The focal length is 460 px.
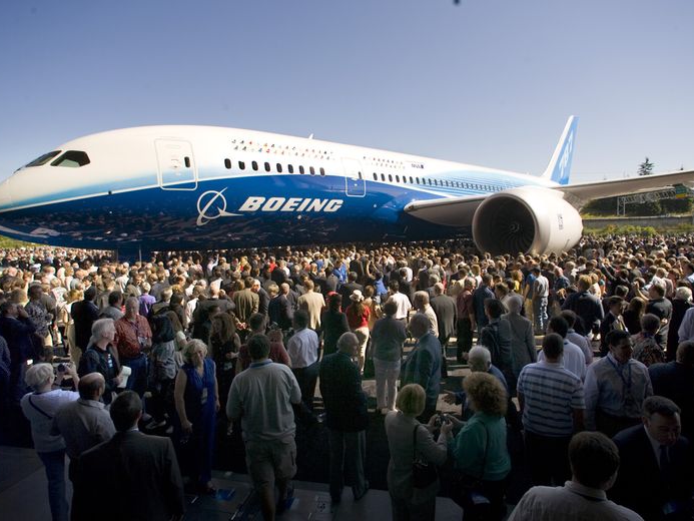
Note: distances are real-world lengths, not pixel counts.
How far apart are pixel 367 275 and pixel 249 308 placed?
10.7 feet

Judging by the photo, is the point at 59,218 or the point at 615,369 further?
the point at 59,218

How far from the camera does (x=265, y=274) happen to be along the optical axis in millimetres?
9330

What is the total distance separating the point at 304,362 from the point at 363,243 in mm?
14094

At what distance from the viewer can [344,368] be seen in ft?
11.2

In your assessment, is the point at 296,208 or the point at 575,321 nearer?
the point at 575,321

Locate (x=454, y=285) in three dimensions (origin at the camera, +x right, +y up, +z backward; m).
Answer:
(1.73, -0.40, -7.37)

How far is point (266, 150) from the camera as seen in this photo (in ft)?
40.0

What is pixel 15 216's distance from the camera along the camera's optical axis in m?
8.97

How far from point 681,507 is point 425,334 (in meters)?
2.09

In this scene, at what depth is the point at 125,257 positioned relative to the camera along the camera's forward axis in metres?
12.0

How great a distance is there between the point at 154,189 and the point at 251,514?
848 cm

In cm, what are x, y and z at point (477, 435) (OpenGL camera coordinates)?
(71, -95, -247)

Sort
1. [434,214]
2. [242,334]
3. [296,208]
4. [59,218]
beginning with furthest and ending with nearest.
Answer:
[434,214], [296,208], [59,218], [242,334]

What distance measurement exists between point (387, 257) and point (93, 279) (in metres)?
6.45

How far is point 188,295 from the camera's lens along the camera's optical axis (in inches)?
286

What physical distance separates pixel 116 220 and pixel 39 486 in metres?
7.28

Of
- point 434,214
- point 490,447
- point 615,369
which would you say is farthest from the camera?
point 434,214

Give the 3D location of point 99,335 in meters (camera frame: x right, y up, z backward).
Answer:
(-2.15, -0.65, -3.95)

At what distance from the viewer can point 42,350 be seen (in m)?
5.53

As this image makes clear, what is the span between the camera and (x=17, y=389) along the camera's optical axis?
502 centimetres

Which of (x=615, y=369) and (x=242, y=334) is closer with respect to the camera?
(x=615, y=369)

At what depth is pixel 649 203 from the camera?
61865mm
